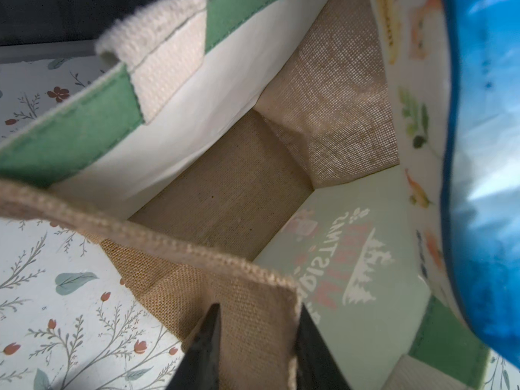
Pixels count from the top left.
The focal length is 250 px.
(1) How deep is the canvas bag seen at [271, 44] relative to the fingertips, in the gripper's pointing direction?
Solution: 109 millimeters
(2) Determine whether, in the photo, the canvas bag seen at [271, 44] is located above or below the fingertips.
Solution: Above
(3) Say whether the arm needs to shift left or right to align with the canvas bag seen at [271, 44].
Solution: Right
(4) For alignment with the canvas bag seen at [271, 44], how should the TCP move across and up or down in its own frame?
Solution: Right: 10 millimeters, up: 82 millimeters
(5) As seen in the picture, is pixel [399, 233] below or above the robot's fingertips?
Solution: Above
